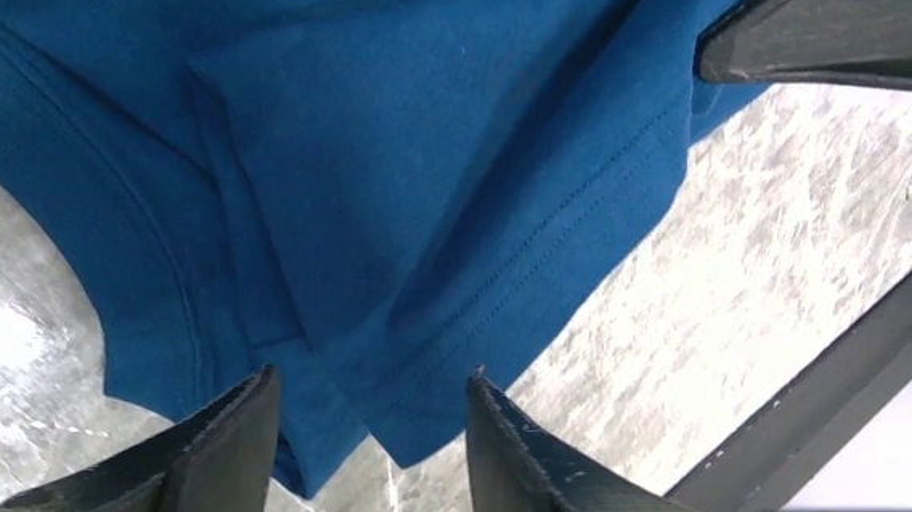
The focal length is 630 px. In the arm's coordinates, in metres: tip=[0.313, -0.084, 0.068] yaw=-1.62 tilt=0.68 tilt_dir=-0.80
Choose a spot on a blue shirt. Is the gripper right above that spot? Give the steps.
Blue shirt: at (415, 134)
Where the gripper would land: (312, 330)
Error right in the image ≈ 0.031 m
Error up in the image ≈ 0.053 m
Image right, in the arm's axes = (cos(yaw), sin(yaw)) = (cos(-1.62), sin(-1.62)) = (-0.049, -0.999)
Image up, in the arm's axes = (-sin(yaw), cos(yaw)) = (0.999, -0.049)
Move = error right · image right + error up · image up = 0.031 · (-0.049, -0.999) + 0.053 · (0.999, -0.049) = (0.051, -0.034) m
Target = tip + move = (0.313, -0.084) + (0.051, -0.034) = (0.364, -0.118) m
Length of the move = √(0.051² + (-0.034)²) = 0.061 m
Lined up (within 0.02 m)? 0.061 ≥ 0.02, so no
